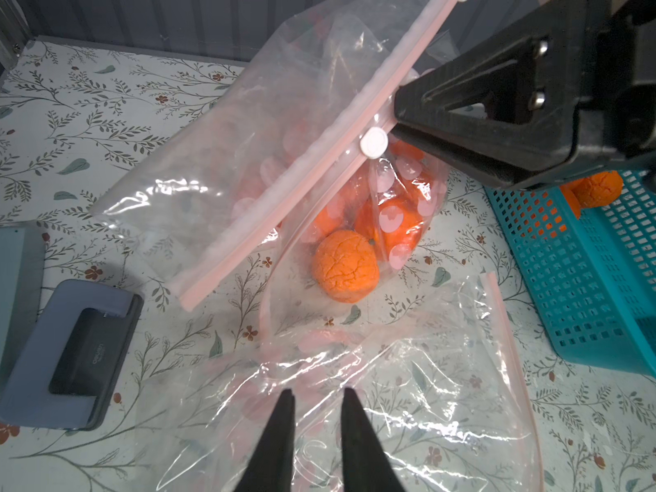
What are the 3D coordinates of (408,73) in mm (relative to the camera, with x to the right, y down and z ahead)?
(44, -90, 156)

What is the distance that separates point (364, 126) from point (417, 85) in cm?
3.1

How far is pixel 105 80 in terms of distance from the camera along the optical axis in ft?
1.217

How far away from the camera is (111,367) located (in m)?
0.230

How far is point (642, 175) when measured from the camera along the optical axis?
1.420 feet

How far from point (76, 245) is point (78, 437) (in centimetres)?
16.7

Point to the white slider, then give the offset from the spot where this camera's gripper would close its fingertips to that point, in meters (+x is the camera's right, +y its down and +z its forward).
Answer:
[374, 143], offset (0.027, -0.099, 0.046)

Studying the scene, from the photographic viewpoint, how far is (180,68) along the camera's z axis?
412 millimetres

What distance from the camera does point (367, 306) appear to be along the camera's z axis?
31.8 cm

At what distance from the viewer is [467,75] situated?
128 mm

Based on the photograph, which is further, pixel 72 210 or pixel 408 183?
pixel 72 210

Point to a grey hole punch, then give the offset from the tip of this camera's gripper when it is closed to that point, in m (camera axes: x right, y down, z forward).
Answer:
(71, 354), offset (-0.207, 0.033, 0.123)

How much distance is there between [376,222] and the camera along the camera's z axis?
0.201 m

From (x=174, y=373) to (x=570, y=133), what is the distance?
1.013 ft

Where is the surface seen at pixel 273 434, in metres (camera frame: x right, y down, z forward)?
(-0.015, 0.047, 0.072)

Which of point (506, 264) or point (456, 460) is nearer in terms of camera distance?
point (456, 460)

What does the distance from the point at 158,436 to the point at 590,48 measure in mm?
345

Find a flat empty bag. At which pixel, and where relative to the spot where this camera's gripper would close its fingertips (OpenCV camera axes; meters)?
(411, 384), offset (0.090, 0.083, 0.194)

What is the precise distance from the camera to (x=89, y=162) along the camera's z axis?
1.032ft

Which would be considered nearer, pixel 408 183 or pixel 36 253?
pixel 408 183
